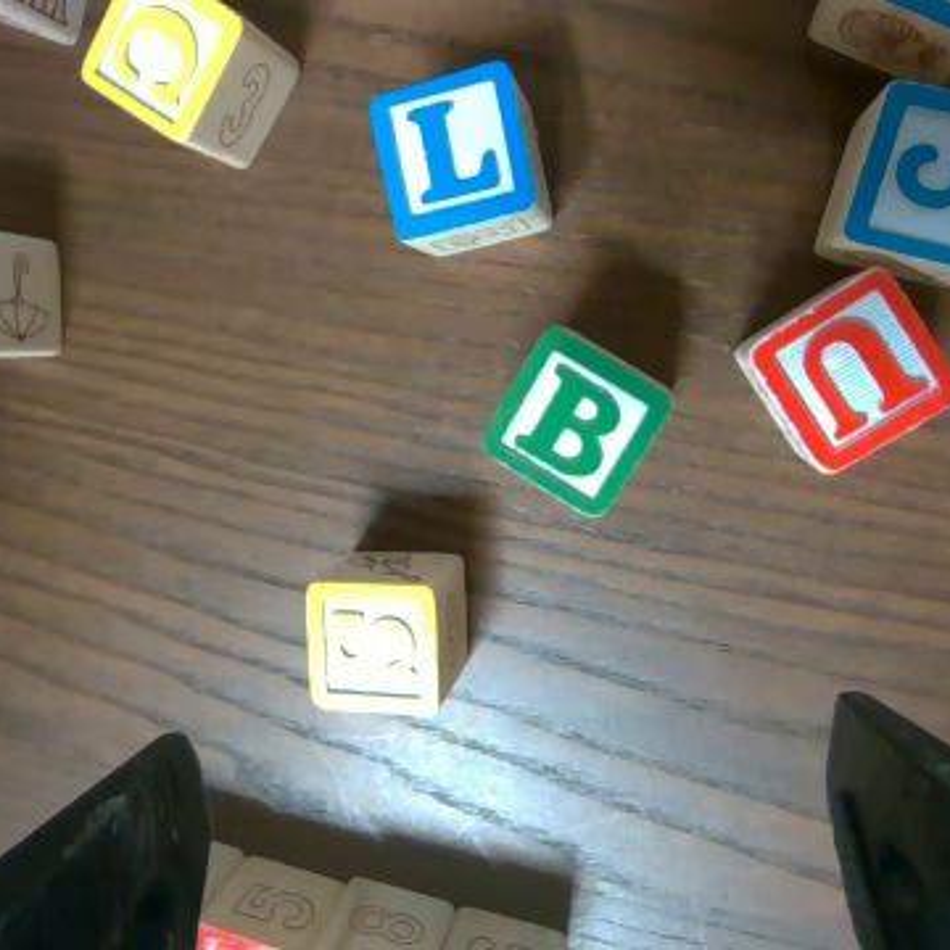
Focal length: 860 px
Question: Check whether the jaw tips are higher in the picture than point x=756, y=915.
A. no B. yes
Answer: B

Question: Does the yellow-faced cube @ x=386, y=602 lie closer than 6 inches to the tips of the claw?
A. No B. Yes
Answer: B

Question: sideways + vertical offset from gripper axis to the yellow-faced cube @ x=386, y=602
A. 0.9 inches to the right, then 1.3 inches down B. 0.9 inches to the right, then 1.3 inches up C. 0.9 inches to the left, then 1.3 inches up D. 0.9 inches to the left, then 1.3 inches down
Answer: D

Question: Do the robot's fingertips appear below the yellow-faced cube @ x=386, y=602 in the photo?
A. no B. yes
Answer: B

